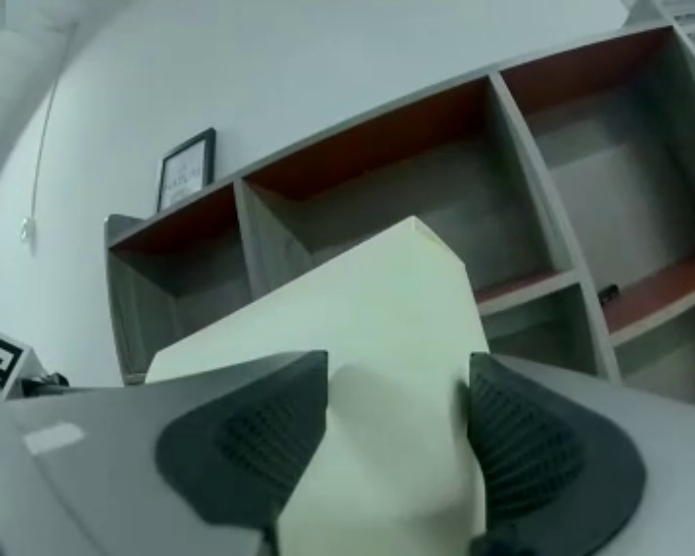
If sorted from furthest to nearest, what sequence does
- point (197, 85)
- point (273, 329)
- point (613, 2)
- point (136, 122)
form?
point (136, 122) → point (197, 85) → point (613, 2) → point (273, 329)

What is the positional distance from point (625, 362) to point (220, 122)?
2.585 ft

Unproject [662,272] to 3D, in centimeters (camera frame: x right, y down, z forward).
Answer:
(40.1, 1.7, 25.9)

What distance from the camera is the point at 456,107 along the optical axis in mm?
277

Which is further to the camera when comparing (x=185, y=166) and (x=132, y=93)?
(x=132, y=93)

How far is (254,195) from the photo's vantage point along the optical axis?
35.9 cm

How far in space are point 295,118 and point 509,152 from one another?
36.3 cm

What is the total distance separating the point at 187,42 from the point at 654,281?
1.087 metres

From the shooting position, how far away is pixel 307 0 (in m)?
0.458

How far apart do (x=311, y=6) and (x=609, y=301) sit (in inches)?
29.21

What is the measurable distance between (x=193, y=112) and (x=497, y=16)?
65.0cm

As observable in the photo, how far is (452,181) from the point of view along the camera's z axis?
37.0 centimetres

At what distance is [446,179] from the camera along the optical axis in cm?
37.3

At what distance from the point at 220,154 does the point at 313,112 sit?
0.208 meters

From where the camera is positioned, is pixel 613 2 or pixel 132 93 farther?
pixel 132 93

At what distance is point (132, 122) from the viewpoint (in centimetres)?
66.6

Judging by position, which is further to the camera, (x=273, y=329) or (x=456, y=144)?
(x=456, y=144)

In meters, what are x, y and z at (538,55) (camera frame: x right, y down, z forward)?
(0.191, -0.220, 0.204)

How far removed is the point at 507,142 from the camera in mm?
269

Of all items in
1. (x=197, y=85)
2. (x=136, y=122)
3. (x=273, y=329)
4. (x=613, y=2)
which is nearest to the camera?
(x=273, y=329)

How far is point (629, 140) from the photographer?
267 millimetres

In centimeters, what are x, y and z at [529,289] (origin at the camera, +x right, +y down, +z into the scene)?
(15.4, 1.6, 22.8)

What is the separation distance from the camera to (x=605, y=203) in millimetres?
292
